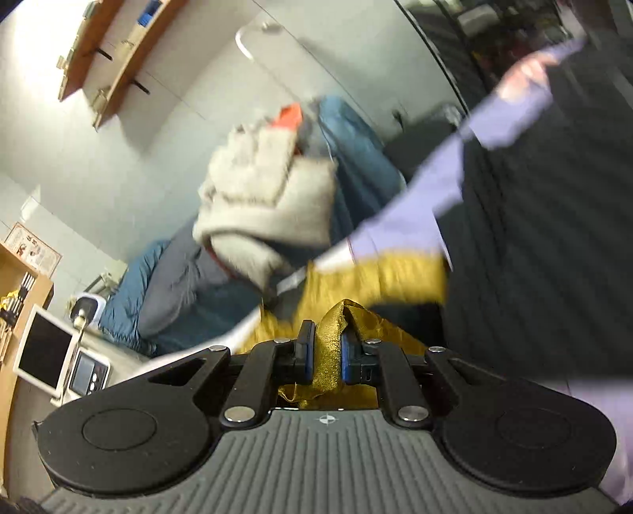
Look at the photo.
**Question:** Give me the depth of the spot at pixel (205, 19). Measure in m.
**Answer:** 0.845m

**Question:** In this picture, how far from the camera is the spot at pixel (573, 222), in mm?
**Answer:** 153mm

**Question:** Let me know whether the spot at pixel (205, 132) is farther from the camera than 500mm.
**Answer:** yep

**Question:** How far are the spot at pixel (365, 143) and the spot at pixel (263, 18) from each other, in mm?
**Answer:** 690mm

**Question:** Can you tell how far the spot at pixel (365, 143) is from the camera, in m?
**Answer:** 0.810m

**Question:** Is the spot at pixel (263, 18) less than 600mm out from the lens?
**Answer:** nope

